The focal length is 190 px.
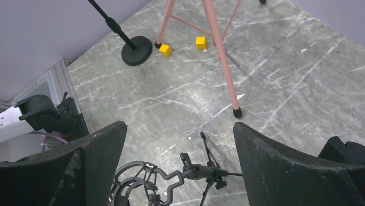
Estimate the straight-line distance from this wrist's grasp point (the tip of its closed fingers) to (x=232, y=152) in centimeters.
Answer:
31.9

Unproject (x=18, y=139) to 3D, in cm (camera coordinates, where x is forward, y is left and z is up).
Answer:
(64.8, 58.7, -13.2)

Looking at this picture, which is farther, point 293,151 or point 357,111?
point 357,111

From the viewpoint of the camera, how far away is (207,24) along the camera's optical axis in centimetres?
58.0

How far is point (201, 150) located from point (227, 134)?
0.075 m

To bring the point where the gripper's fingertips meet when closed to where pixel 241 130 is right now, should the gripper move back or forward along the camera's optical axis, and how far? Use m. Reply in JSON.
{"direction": "back", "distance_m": 0.019}

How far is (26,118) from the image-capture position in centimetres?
45.3

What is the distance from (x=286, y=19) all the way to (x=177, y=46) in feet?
1.035

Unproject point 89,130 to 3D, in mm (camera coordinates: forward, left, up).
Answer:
(575, 299, -89)

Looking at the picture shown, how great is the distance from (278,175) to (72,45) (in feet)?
2.720

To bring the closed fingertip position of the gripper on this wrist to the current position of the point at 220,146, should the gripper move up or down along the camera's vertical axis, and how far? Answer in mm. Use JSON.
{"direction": "down", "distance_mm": 86}

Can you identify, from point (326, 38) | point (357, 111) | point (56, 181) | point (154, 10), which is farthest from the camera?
point (154, 10)

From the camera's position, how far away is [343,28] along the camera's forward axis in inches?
17.29

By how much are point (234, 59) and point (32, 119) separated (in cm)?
54.3

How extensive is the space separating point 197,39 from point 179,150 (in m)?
0.314

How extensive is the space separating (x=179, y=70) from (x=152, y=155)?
0.251m

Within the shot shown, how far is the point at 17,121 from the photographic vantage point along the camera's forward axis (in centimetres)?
45.0

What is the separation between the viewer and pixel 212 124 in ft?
1.530

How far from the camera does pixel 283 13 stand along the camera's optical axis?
514 millimetres

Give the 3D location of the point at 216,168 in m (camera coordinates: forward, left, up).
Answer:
(0.338, -0.056, -0.122)

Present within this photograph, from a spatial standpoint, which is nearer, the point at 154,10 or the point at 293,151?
the point at 293,151

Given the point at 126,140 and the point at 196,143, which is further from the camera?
the point at 126,140

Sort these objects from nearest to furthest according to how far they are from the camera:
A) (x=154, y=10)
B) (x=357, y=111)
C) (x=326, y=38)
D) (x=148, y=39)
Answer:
(x=357, y=111), (x=326, y=38), (x=148, y=39), (x=154, y=10)

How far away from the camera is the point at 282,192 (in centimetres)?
7.4

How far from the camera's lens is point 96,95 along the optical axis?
61.6 centimetres

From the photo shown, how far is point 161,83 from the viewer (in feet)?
1.819

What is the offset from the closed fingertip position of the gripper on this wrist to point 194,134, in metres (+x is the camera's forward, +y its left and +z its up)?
(0.322, -0.029, -0.063)
